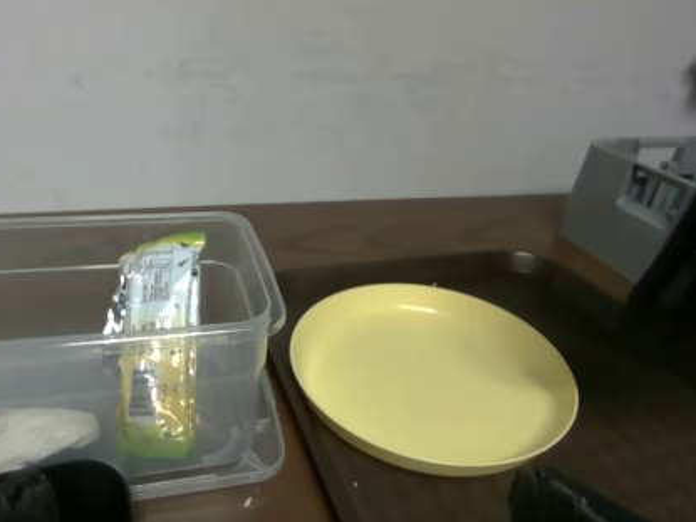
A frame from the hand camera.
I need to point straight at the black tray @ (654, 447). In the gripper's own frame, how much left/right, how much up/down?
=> It's 0.229 meters to the right and 0.152 meters down.
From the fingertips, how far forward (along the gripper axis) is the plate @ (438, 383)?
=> 0.234 meters more.
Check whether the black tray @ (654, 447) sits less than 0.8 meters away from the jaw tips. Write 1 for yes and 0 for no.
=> 1
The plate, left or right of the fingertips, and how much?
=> 0.106 meters to the right, roughly.
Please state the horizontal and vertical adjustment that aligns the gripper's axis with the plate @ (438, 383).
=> Aligning the claw with the plate @ (438, 383) in gripper coordinates takes 0.106 meters to the right and 0.137 meters down.
